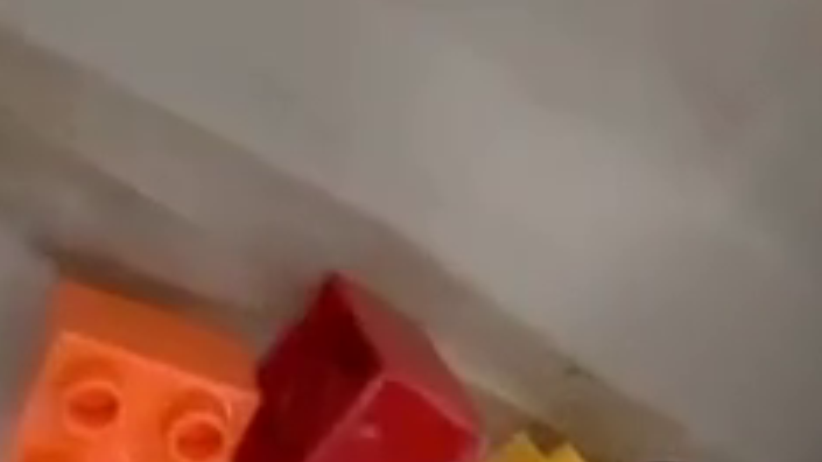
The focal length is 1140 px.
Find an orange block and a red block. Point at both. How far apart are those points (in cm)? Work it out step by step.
Orange block: at (134, 411), depth ≈ 16.3 cm
Red block: at (362, 432), depth ≈ 15.9 cm
Difference across the image ≈ 3.2 cm
Depth difference = 16.3 − 15.9 = 0.4 cm
Straight-line distance = √(difference across the image² + depth difference²) = √(3.2² + 0.4²) = 3.2 cm
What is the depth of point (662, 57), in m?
0.175
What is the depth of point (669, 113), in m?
0.179
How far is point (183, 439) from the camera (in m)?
0.167
